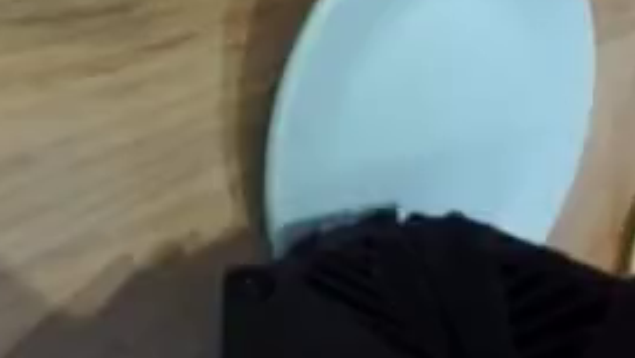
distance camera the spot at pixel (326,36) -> 185 mm
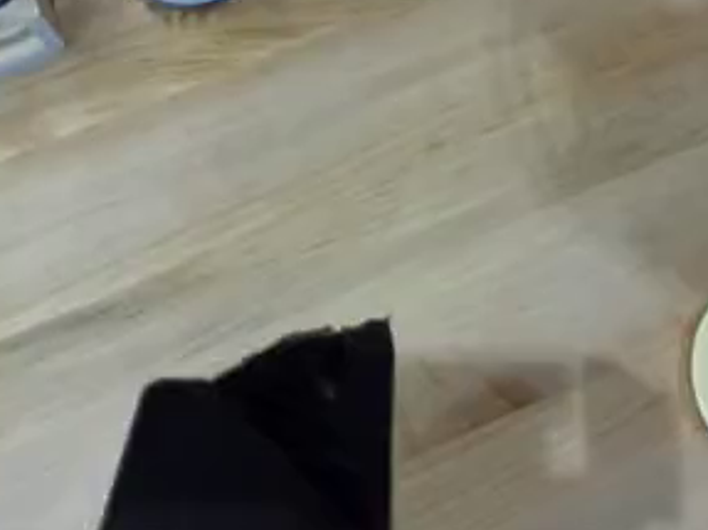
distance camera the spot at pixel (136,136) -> 492 mm
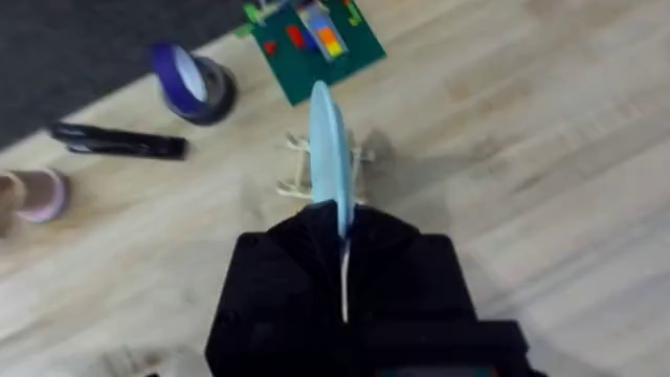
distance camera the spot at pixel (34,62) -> 1505 mm
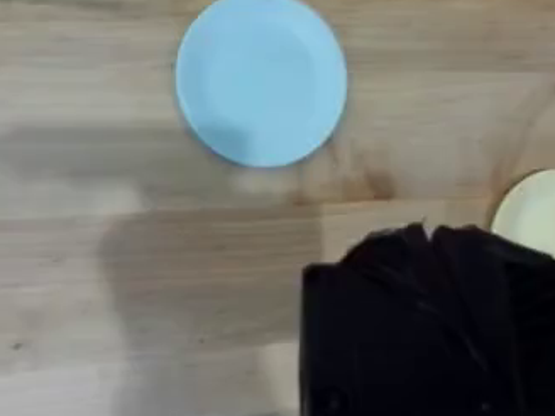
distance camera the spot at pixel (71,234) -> 383 mm
